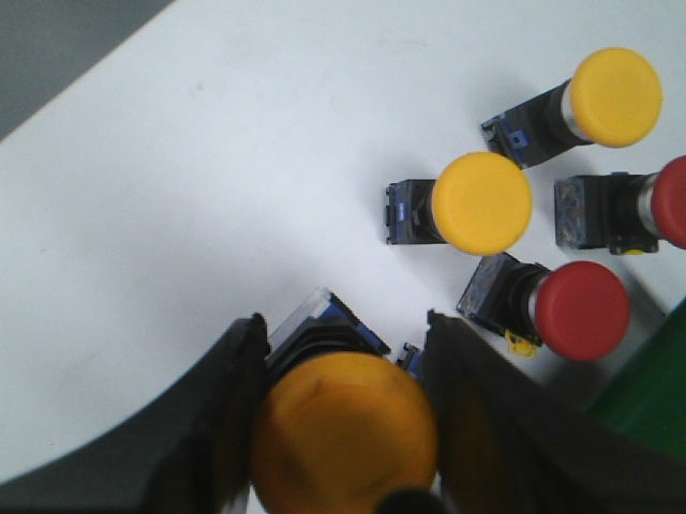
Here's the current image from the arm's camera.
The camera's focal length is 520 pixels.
From where the picture was taken, the red button @ (x=582, y=315) is about 0.196 metres away.
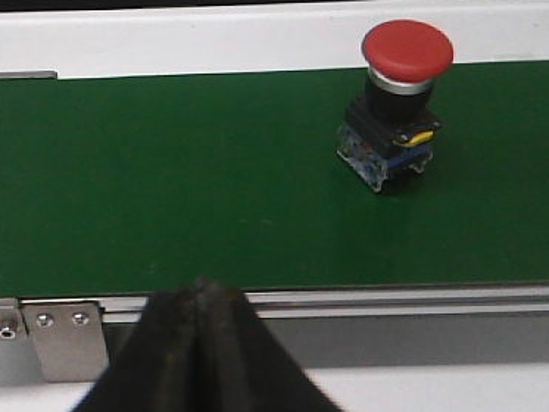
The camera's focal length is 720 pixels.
From where the picture was taken, the red button @ (x=406, y=50) is about 0.297 metres away.
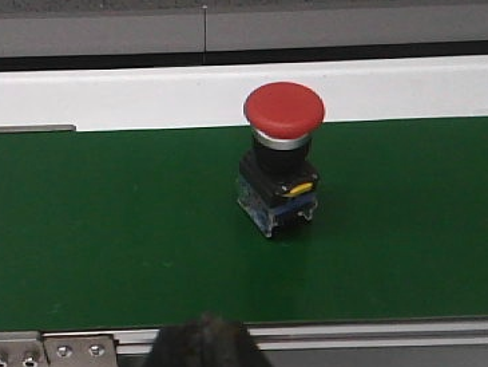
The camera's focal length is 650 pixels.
From where the picture was taken, the red button @ (x=284, y=109) is about 0.299 metres away.
